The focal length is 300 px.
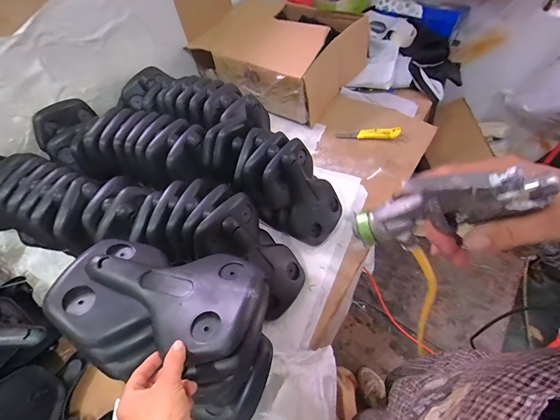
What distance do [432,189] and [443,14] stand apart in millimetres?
1459

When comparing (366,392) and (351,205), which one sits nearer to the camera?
(351,205)

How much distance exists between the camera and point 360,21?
3.615 ft

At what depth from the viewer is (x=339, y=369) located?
1197mm

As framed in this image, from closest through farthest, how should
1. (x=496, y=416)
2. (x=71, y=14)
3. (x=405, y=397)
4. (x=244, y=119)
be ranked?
1. (x=496, y=416)
2. (x=405, y=397)
3. (x=244, y=119)
4. (x=71, y=14)

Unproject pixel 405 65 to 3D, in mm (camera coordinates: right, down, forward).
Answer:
(482, -556, 1148)

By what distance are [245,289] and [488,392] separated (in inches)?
10.81

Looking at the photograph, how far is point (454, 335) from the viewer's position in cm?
126.2

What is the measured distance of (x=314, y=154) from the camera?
0.953 meters

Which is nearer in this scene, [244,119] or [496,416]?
[496,416]

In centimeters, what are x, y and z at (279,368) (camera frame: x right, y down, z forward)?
(-0.1, 31.7, 59.6)

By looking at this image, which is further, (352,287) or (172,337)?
(352,287)

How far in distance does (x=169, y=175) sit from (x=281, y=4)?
96.5 cm

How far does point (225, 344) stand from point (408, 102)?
104.0 cm

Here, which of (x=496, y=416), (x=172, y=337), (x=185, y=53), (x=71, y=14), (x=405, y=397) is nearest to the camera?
(x=496, y=416)

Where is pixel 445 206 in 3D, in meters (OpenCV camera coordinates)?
(0.116, -0.002, 0.210)

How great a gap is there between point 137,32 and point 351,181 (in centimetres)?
81.2

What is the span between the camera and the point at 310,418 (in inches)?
21.19

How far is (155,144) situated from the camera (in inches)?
27.11

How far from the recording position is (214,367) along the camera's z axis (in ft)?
1.236

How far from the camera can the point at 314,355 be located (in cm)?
64.3

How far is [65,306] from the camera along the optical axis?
0.402m

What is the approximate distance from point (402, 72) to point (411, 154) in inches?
16.32
